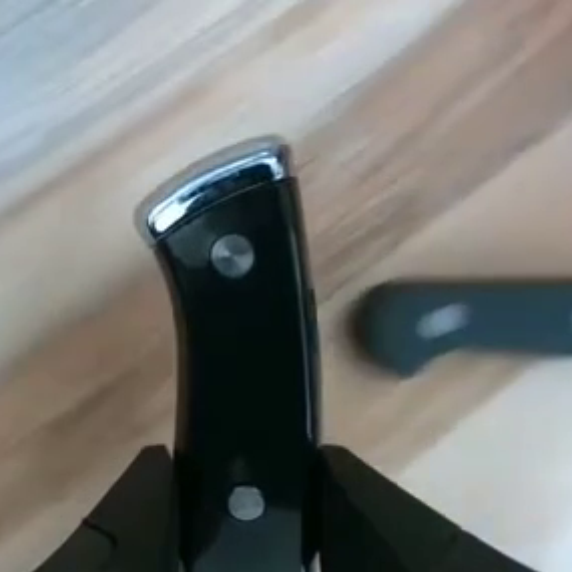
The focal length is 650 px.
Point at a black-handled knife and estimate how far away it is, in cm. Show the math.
Pixel: (420, 320)
Opposite edges: (551, 280), (553, 354)
Apparent size = sqrt((553 - 551)^2 + (354 - 280)^2) = 74 px
Real size ≈ 1.8 cm
Depth = focal length * real size / apparent size = 650 * 1.8 / 74 = 15.8 cm
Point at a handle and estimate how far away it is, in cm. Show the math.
Pixel: (219, 221)
Opposite edges: (177, 442), (317, 425)
Apparent size = sqrt((317 - 177)^2 + (442 - 425)^2) = 141 px
Real size ≈ 2.1 cm
Depth = focal length * real size / apparent size = 650 * 2.1 / 141 = 9.7 cm
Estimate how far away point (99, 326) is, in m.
0.139
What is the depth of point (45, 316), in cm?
13.6
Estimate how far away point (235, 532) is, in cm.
10.0
